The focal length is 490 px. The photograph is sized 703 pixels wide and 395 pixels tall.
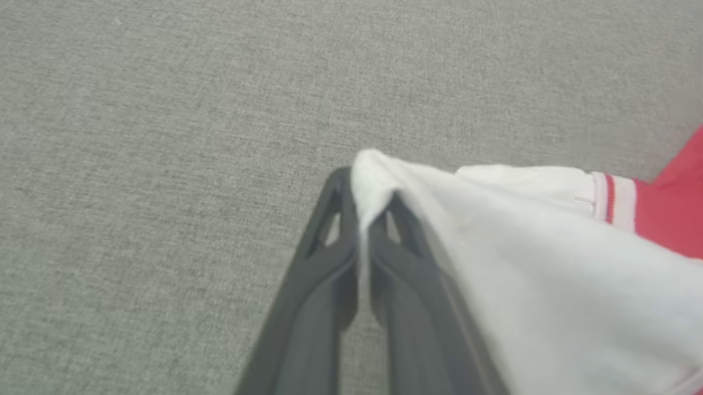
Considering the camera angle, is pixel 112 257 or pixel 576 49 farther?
pixel 576 49

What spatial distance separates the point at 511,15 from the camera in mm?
291

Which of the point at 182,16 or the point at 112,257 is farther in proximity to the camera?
the point at 182,16

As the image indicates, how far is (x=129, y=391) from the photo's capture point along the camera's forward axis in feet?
0.502

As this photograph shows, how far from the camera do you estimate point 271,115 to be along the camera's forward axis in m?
0.217

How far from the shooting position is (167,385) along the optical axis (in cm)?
15.5

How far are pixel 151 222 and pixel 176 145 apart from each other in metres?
0.036

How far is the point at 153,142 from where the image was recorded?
20.3 centimetres

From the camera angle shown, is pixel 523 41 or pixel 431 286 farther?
pixel 523 41

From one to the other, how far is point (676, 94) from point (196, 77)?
254 mm

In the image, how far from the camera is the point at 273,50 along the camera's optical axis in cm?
24.5

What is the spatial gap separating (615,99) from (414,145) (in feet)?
0.392

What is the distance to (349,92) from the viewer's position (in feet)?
0.757

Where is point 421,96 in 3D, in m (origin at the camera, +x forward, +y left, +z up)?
(0.233, -0.035, 0.050)

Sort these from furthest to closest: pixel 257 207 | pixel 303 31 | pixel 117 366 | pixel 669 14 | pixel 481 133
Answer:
pixel 669 14 → pixel 303 31 → pixel 481 133 → pixel 257 207 → pixel 117 366

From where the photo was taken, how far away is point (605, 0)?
0.321 m

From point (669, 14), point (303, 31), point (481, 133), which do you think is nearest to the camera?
point (481, 133)

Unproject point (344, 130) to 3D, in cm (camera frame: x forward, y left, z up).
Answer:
(21.5, 0.3, 3.0)

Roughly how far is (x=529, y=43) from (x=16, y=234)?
26.2 cm

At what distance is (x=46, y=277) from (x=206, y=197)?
57mm

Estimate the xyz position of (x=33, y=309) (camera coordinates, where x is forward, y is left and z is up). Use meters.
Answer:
(0.163, 0.101, -0.035)

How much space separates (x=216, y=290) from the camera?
0.170 m

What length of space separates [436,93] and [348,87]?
0.044 metres
